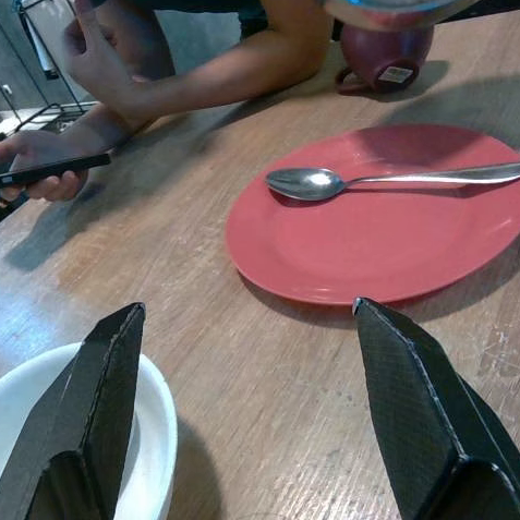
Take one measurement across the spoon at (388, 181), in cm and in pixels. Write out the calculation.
Physical size ≈ 16.6 cm
Edge pixels: (267, 185), (519, 178)
Size in the image = √((519 − 267)² + (185 − 178)²) = 252 px
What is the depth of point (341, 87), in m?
0.476
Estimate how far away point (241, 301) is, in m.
0.288
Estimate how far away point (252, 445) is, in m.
0.208
